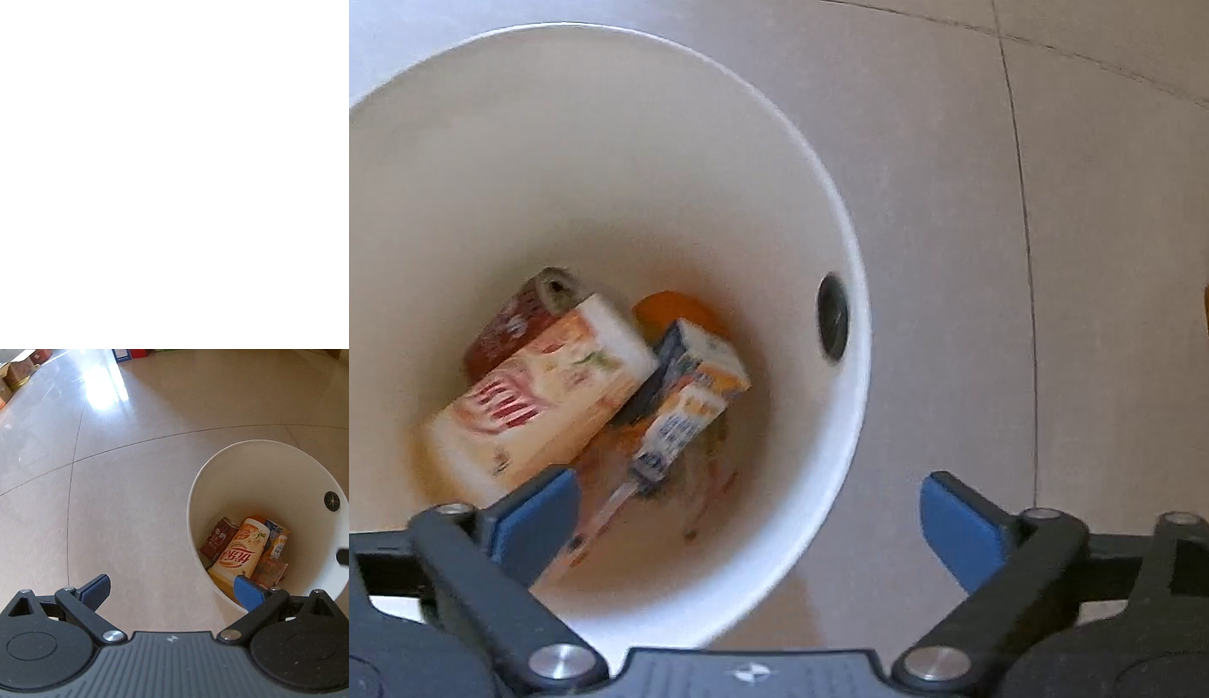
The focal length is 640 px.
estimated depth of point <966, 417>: 0.455 m
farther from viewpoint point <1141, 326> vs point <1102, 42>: point <1102, 42>
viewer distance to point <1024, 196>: 0.514 m
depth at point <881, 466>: 0.443 m
